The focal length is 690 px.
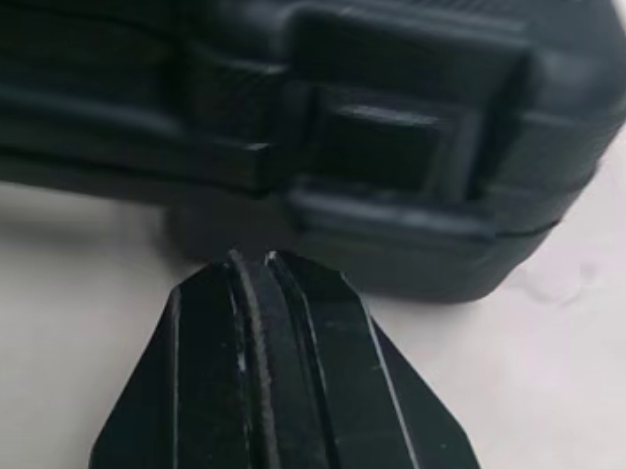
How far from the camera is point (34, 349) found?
10.7 cm

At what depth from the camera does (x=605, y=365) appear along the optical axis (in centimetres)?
13.2

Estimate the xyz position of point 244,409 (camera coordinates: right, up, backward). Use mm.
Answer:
(-6, -16, -62)

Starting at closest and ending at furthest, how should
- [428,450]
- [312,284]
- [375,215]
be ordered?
[428,450]
[312,284]
[375,215]

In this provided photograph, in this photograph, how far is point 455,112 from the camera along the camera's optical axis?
0.324 ft

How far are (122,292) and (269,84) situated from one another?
0.047m

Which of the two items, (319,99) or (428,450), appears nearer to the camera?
(428,450)

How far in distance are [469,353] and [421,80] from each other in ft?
0.176

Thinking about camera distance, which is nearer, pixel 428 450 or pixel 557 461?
pixel 428 450

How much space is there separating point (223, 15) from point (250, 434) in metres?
0.053

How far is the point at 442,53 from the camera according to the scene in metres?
0.094

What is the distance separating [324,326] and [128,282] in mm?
55

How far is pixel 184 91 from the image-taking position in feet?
0.311

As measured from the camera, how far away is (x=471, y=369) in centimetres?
12.5

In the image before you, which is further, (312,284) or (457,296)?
(457,296)

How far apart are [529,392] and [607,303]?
0.094 feet

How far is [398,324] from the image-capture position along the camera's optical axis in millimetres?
128

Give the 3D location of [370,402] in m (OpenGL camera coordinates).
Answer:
(0.005, -0.015, -0.065)

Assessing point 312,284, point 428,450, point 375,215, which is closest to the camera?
point 428,450

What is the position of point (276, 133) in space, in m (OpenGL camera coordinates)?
(-0.005, 0.014, -0.098)

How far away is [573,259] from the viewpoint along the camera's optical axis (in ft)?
0.484

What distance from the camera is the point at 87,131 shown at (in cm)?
9.4
